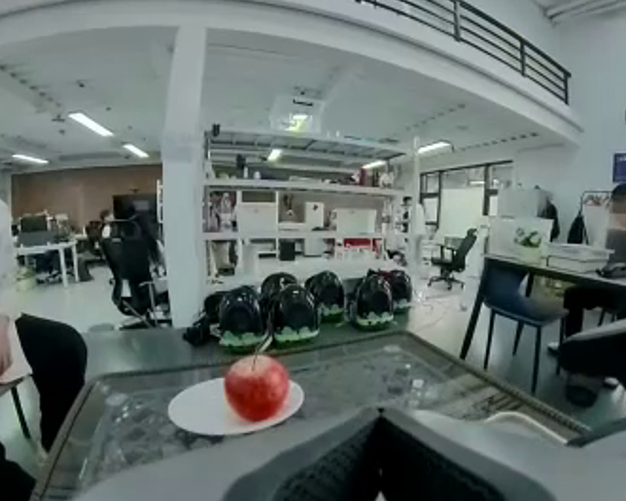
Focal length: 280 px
(1) What depth would a depth sensor at the camera report for pixel <445, 10>?
Solution: 255 centimetres
(2) Estimate the real-world distance between pixel <224, 267> and the red apple @ <258, 384>.
Solution: 259 centimetres
(3) How much distance separates the camera from the red apple @ <258, 384>?
Solution: 31 centimetres
(4) Seen from the camera, which is farther off, pixel <469, 199> or pixel <190, 369>?
Solution: Pixel <469, 199>
(5) Say the depth of pixel <229, 31>.
Solution: 200 centimetres
(6) What's the depth to pixel <581, 261>?
Solution: 84 centimetres
(7) Let me know the depth of pixel <333, 89>.
Solution: 322 centimetres
(8) Distance of pixel <224, 267> from the lens?
Solution: 277 centimetres
